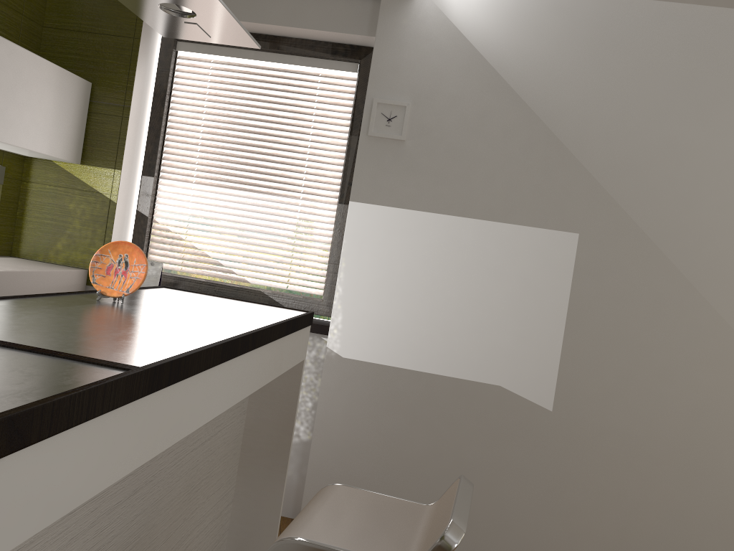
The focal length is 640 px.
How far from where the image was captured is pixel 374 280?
3.09 meters

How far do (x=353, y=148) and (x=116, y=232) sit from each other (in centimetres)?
134

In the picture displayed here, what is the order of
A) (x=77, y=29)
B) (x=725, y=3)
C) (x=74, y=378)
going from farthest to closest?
(x=77, y=29) > (x=725, y=3) > (x=74, y=378)

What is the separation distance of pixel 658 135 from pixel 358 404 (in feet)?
6.17

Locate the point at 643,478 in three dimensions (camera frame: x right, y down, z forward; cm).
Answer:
(128, 94, 294)

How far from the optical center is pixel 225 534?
260 centimetres

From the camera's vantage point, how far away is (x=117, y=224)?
11.2 ft

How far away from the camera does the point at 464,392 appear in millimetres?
3037

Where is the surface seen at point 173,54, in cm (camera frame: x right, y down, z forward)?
(-106, -121, 348)

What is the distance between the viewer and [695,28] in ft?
9.47

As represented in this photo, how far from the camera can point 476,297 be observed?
302 cm

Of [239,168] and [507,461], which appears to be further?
[239,168]

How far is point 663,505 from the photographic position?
9.62ft

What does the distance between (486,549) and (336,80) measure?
13.0 m

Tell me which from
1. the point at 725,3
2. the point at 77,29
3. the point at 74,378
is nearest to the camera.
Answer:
the point at 74,378

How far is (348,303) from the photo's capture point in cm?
310

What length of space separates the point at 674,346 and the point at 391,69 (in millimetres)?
1851

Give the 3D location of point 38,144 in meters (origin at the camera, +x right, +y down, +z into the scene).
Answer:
(-1.56, -0.62, 3.01)

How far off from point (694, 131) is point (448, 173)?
3.69ft

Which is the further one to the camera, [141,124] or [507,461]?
[141,124]

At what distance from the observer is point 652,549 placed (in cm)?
294

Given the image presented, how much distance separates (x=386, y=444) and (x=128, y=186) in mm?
1943

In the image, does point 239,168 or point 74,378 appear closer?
point 74,378
